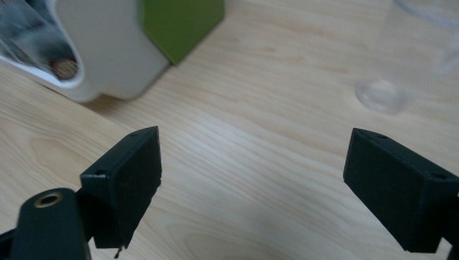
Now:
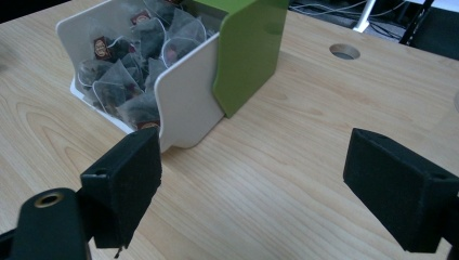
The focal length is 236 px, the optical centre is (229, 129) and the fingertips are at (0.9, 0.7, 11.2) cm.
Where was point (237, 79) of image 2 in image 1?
[174, 17]
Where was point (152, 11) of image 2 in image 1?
out of view
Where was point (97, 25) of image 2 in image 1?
out of view
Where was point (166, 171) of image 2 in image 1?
[108, 125]
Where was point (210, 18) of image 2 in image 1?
out of view
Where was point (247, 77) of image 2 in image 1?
[187, 16]
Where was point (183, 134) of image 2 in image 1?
[116, 80]
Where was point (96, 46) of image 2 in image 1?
out of view
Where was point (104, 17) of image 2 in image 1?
out of view
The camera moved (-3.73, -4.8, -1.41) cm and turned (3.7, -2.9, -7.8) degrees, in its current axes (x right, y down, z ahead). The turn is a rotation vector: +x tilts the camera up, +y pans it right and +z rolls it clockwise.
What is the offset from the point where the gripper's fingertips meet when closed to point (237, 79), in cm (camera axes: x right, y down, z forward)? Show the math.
Same point in image 1: (174, 17)
Lens distortion: small
Without the rotation = (174, 17) rotated by (-3.7, 2.9, 7.8) degrees = (202, 31)
Disparity in y = 31 − 79 = -48 px
Pixels from centre = 31 − 129 = -98 px
Depth = (focal length × move down − pixels from centre × move ahead) / disparity = (236 × (-4.8) − (-98) × (-1.41)) / (-48) = (-1132.8 − 138.18) / (-48) = -1270.98 / (-48) = 26.5 cm
Right of the camera = (x − centre x) × depth / focal length = (237 − 229) × 26.5 / 236 = 0.9 cm
Down from the camera = (y − centre y) × depth / focal length = (79 − 129) × 26.5 / 236 = -5.6 cm
From the fingertips = (right, down, depth) − fingertips = (0.9, -5.6, 26.5) − (0.9, 0.7, 11.2) = (0.0, -6.3, 15.3) cm
Would closing now pinch that exact spot? no
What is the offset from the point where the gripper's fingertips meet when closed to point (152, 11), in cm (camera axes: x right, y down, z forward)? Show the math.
Same point in image 1: out of view, so can't triangulate
Depth ≈ 23.5 cm
Right of the camera ≈ -7.7 cm
Down from the camera ≈ -11.9 cm
From the fingertips = (right, down, depth) − fingertips = (-7.7, -11.9, 23.5) − (0.9, 0.7, 11.2) = (-8.6, -12.6, 12.3) cm
Would closing now pinch that exact spot? no
